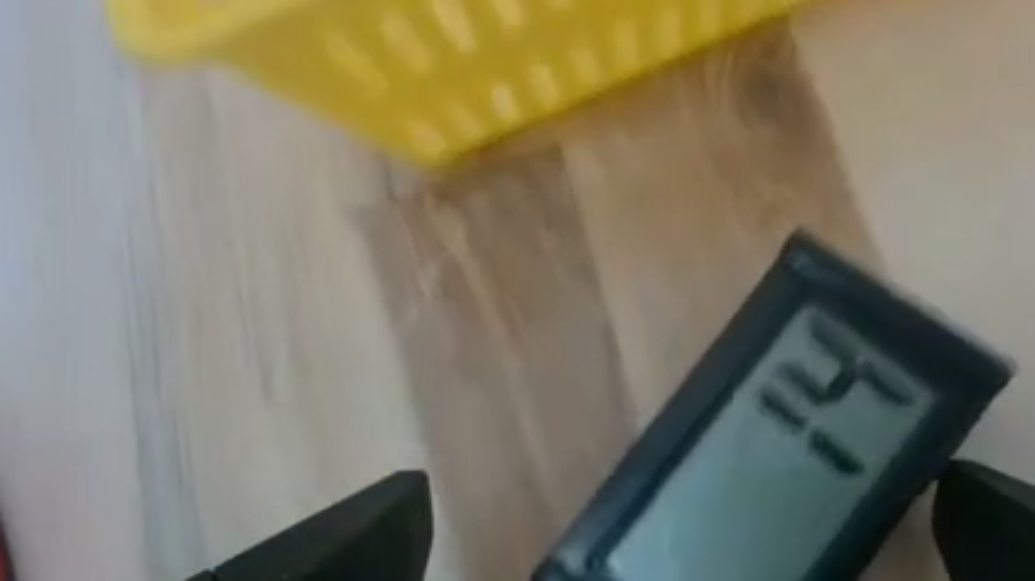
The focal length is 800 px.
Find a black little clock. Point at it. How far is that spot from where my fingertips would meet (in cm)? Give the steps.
Where the fingertips would meet: pixel (694, 494), depth ≈ 11.0 cm
Black little clock: pixel (815, 422), depth ≈ 10.6 cm
Forward = object depth − fingertip depth = 10.6 − 11.0 = -0.4 cm
Right of the fingertips ≈ 1.6 cm
Down from the fingertips ≈ -1.0 cm
Distance = √(forward² + right² + down²) = √((-0.4)² + 1.6² + (-1.0)²) = 1.9 cm
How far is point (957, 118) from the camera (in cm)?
12.9
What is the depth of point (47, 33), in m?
0.172
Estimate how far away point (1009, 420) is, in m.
0.116
